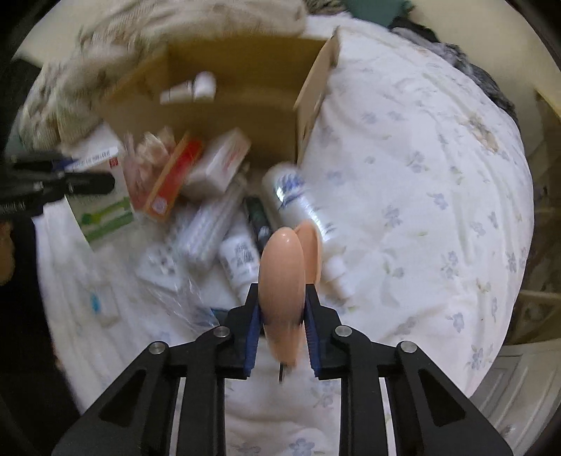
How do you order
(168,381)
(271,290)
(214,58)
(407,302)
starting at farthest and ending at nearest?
(214,58)
(407,302)
(271,290)
(168,381)

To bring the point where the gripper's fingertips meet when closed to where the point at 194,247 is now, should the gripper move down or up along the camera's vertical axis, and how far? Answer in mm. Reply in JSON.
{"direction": "up", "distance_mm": 25}

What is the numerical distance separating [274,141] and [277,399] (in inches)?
8.59

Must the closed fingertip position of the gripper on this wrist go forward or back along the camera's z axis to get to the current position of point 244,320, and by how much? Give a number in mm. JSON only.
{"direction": "back", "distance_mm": 42}

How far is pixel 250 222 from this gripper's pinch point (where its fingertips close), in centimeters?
8.1

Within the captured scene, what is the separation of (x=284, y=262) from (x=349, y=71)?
1.275ft

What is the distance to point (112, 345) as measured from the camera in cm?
13.8

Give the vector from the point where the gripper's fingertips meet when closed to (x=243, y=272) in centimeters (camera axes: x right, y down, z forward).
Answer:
(-3.1, -0.6, 3.4)

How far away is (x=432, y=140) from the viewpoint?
0.233 meters

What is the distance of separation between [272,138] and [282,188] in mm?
47

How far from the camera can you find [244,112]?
15.7 centimetres

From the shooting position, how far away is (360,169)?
0.224 m

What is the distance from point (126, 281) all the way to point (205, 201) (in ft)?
0.385

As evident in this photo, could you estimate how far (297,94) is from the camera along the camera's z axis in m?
0.273

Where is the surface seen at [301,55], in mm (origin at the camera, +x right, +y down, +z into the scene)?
(28, -248, 226)

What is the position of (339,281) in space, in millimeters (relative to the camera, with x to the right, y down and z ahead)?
(47, 40, 170)

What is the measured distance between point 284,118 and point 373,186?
0.406ft

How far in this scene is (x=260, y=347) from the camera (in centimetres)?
14.9

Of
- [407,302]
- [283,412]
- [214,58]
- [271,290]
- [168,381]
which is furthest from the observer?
[214,58]

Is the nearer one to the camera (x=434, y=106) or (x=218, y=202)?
(x=218, y=202)

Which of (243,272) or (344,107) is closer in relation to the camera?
(243,272)

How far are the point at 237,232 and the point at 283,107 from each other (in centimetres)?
11.1

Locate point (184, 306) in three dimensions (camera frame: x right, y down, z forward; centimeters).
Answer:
(-8.4, 6.4, 16.5)

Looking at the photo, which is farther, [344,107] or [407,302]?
[344,107]

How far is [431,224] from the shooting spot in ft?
0.644

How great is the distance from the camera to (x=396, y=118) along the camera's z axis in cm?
25.0

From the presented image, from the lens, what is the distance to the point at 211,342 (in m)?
0.070
